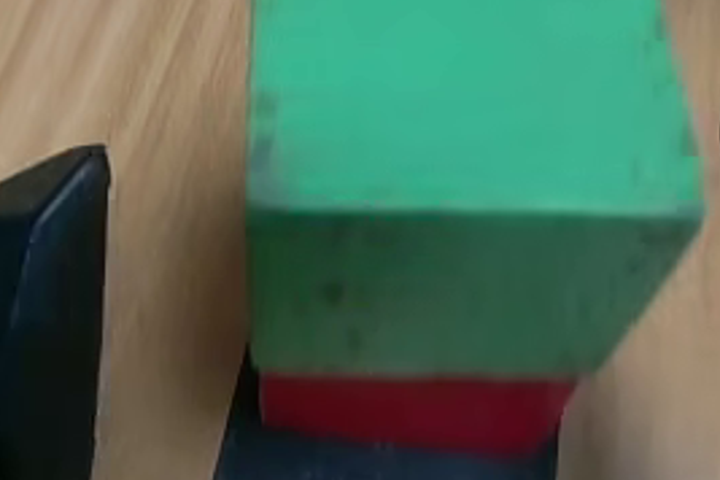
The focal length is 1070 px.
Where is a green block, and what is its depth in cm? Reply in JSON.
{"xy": [478, 168], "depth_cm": 9.8}
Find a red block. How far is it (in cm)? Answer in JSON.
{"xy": [470, 416], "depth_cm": 14.4}
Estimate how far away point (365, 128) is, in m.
0.101
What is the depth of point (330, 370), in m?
0.131
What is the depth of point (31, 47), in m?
0.198
